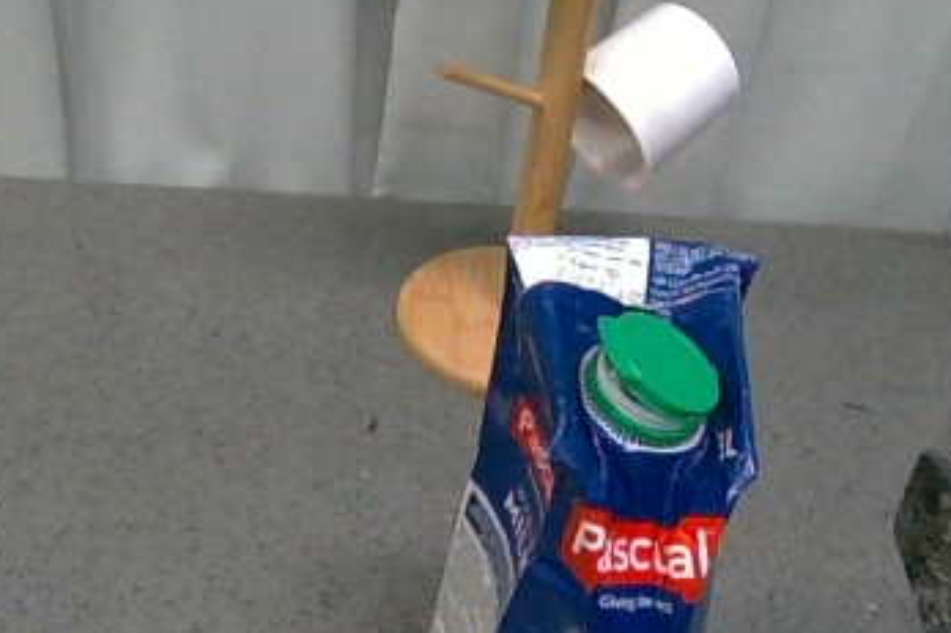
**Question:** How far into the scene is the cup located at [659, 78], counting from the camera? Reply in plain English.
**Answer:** The distance between the lens and the cup located at [659, 78] is 0.510 m.

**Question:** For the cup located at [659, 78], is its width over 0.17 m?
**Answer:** no

